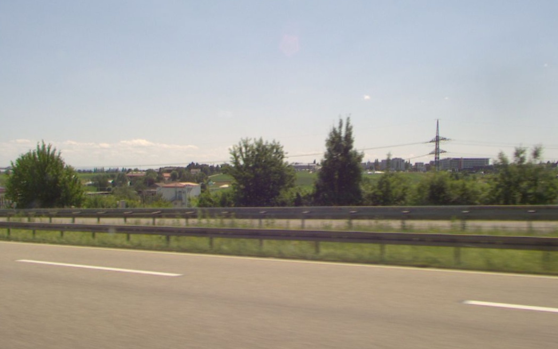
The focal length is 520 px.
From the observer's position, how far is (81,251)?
17079 millimetres

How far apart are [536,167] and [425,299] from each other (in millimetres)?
25428

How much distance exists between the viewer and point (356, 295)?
28.9ft

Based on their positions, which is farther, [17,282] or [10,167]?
[10,167]

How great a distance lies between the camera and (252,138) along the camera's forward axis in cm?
4070

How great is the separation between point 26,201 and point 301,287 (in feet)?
182

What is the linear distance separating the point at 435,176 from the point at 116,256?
23.1m

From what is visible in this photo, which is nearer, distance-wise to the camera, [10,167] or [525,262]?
[525,262]

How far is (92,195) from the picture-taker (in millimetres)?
50350

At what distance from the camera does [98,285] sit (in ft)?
31.7

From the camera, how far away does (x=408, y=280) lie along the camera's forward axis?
34.6 ft

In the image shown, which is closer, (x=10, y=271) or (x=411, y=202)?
(x=10, y=271)

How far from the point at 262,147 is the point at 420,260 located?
27.4 metres

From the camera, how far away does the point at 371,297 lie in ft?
28.3

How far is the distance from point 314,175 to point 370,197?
14.8 feet

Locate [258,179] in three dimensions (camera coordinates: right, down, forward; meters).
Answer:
(-1.54, 0.36, 40.12)

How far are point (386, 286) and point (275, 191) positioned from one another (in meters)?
29.6

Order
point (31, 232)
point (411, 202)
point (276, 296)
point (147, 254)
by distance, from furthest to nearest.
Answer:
point (411, 202)
point (31, 232)
point (147, 254)
point (276, 296)

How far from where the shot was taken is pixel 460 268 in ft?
40.4

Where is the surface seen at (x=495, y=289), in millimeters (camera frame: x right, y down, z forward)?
(3953, 2020, 9542)

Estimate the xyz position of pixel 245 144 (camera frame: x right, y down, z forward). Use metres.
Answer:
(-2.57, -2.25, 40.49)

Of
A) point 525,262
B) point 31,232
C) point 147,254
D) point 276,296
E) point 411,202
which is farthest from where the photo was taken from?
point 411,202

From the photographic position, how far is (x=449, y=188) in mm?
32170
